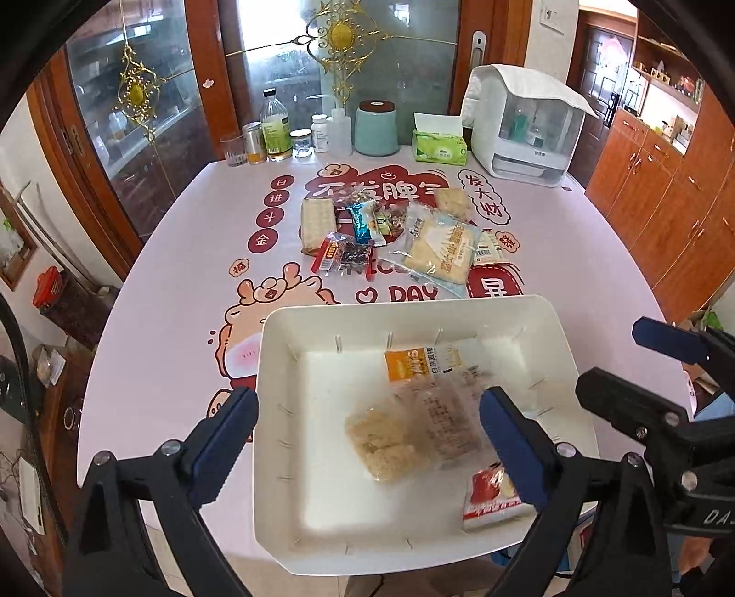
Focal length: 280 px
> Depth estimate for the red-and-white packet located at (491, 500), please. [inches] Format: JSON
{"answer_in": 8.1}
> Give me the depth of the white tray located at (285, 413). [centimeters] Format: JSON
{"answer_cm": 27.7}
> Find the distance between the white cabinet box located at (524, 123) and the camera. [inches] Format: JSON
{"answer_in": 18.4}
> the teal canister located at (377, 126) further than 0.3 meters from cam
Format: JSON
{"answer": true}
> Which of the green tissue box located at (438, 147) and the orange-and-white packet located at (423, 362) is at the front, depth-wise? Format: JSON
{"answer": "orange-and-white packet"}
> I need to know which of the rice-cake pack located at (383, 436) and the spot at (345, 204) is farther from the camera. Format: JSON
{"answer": "spot at (345, 204)"}
